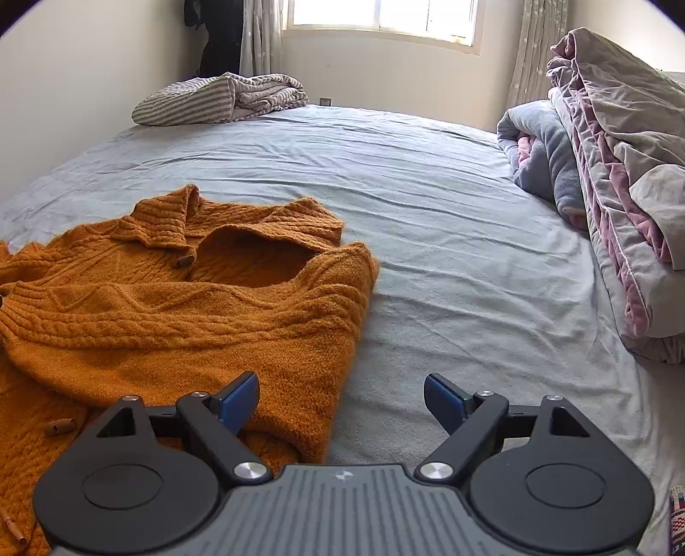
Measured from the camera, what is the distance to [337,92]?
1.945m

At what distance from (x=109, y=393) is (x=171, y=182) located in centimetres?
49.2

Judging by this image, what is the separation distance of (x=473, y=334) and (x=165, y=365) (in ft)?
0.843

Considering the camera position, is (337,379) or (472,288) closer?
(337,379)

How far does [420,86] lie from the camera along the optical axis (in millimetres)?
1799

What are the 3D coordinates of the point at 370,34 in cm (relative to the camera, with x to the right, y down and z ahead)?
(17.4, -186.0, 161.7)

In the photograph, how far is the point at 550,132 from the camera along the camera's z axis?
1.801 ft

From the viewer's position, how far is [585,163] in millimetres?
423

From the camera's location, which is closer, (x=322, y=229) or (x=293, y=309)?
(x=293, y=309)

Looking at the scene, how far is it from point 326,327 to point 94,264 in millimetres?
322

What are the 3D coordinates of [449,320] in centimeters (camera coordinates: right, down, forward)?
(10.0, 1.7, 29.6)

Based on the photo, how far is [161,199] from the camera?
0.378 meters

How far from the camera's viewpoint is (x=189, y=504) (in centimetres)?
4.3

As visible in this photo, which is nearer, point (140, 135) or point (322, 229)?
point (322, 229)

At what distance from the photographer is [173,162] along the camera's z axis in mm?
607

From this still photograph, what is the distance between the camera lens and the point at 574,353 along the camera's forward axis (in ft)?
0.882

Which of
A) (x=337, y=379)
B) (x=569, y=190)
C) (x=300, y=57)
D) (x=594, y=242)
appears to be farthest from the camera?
(x=300, y=57)

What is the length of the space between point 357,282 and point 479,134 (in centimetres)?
111.3

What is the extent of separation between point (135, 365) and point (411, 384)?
0.671 feet

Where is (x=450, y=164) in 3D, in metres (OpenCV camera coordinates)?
(0.243, -0.320, 0.665)

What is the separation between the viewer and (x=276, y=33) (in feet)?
5.224

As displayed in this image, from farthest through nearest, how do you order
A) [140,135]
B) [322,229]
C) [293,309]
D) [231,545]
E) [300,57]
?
1. [300,57]
2. [140,135]
3. [322,229]
4. [293,309]
5. [231,545]

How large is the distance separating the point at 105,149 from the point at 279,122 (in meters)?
0.635
